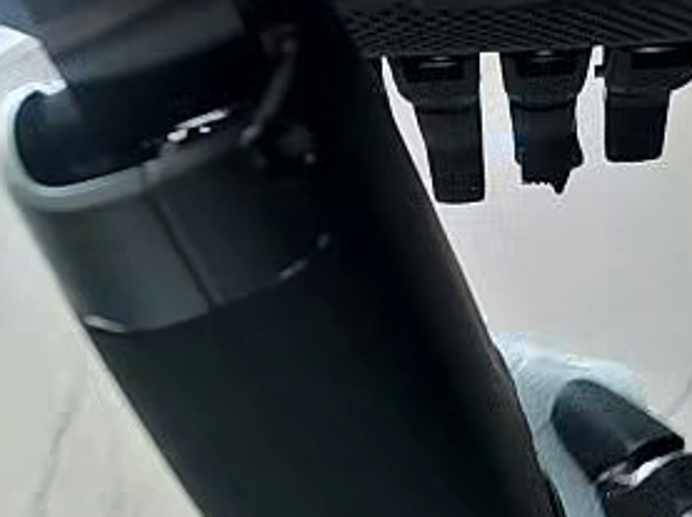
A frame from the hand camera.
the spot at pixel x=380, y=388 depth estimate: 74 millimetres
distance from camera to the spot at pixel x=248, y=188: 67 millimetres
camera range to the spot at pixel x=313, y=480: 77 millimetres
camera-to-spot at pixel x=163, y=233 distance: 67 millimetres
